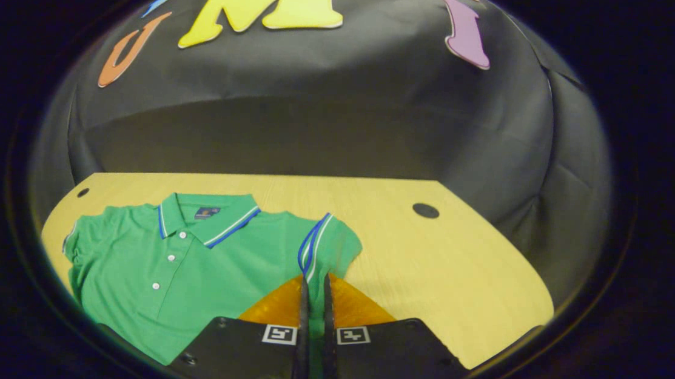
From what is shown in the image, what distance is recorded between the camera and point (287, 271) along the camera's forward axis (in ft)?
0.58

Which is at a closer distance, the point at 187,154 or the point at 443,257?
the point at 443,257

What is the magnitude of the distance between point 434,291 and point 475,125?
41.9 cm

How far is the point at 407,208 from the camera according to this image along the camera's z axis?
13.27 inches

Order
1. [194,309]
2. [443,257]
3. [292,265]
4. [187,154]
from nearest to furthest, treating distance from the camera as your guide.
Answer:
[194,309]
[292,265]
[443,257]
[187,154]

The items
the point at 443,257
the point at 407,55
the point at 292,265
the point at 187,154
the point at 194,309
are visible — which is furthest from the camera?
the point at 187,154

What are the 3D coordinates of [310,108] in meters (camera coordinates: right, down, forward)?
(-0.044, -0.163, 0.315)

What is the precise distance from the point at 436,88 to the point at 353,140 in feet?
0.72

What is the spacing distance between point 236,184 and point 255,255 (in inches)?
8.20

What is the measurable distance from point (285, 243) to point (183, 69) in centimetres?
42.8

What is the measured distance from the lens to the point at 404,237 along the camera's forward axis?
0.26m

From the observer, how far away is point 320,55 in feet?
0.85

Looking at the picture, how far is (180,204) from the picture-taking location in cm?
23.6

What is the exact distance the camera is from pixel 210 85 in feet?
0.83

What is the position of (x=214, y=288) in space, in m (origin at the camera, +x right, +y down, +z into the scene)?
(-0.114, 0.108, 0.134)

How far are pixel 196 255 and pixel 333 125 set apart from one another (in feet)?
1.05

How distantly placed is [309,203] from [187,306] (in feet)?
0.82

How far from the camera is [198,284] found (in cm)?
13.1

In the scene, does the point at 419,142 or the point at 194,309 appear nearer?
the point at 194,309

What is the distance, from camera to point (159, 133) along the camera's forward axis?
271 mm

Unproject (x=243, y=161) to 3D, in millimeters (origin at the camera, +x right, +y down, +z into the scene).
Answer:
(-193, -67, 365)

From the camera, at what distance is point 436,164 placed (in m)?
0.43

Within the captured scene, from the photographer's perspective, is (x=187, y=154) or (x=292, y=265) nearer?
(x=292, y=265)
